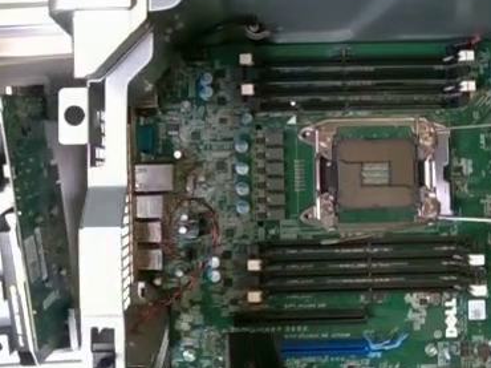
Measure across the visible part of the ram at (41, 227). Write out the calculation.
True span ≈ 15.7 cm
Opposite edges: (22, 93), (58, 347)
Apparent span = sqrt((58 - 22)^2 + (347 - 93)^2) = 257 px
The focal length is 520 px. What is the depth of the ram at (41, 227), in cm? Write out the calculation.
Depth = focal length * true span / apparent span = 520 * 15.7 / 257 = 31.8 cm
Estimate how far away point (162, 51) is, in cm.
28.3
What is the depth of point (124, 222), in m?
0.22
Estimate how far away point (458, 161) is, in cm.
36.1
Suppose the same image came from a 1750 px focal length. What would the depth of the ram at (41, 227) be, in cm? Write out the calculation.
Depth = focal length * true span / apparent span = 1750 * 15.7 / 257 = 106.9 cm
